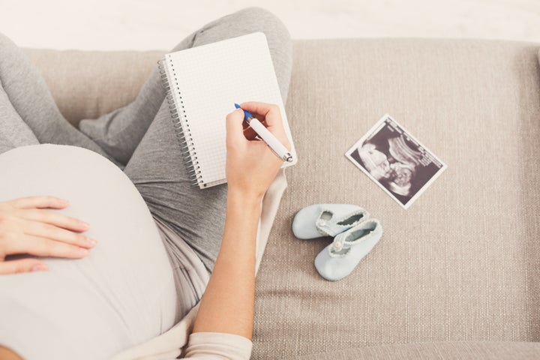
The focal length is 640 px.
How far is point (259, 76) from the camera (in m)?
0.842
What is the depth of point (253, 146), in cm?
73.3
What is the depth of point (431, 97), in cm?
94.4
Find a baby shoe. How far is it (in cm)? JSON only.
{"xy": [326, 220], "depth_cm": 88.0}
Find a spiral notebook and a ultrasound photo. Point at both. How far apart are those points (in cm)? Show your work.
Spiral notebook: pixel (216, 98), depth ≈ 82.9 cm
Ultrasound photo: pixel (396, 161), depth ≈ 93.2 cm
Offset across the image ≈ 26.7 cm
Depth offset = 93.2 - 82.9 = 10.3 cm
Total distance = √(offset across the image² + depth offset²) = √(26.7² + 10.3²) = 28.6 cm
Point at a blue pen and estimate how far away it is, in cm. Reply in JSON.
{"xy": [266, 136], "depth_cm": 72.3}
